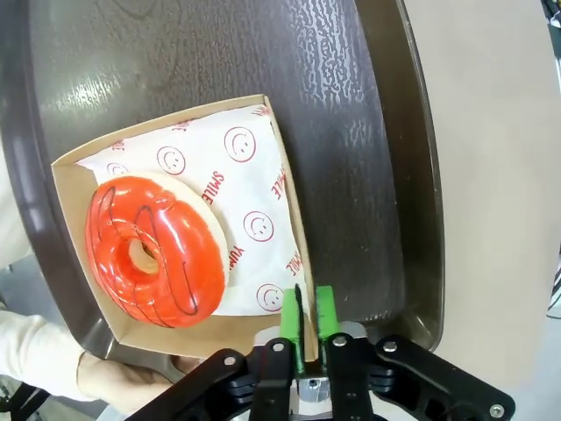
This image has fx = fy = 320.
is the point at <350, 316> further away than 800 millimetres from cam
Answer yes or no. no
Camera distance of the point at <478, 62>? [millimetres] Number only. 297
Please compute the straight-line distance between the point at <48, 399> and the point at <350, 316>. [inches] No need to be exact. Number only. 188
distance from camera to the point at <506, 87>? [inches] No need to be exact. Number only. 12
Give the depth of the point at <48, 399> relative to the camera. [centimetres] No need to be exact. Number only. 297
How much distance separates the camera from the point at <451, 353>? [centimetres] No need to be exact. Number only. 43
